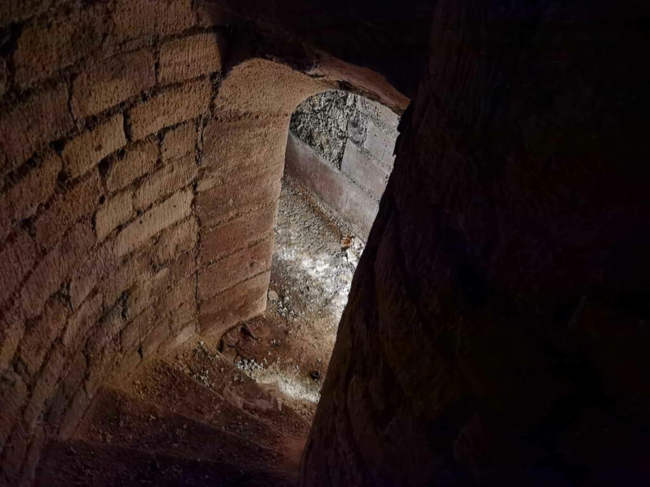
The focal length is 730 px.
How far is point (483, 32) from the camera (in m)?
1.645
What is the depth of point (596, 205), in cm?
155.9
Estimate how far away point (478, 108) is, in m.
1.660
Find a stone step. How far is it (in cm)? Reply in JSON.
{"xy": [168, 432], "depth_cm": 260.5}
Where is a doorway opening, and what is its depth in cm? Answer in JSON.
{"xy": [318, 241], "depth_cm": 417.7}
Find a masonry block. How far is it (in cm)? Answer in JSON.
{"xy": [56, 267], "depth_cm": 225.9}
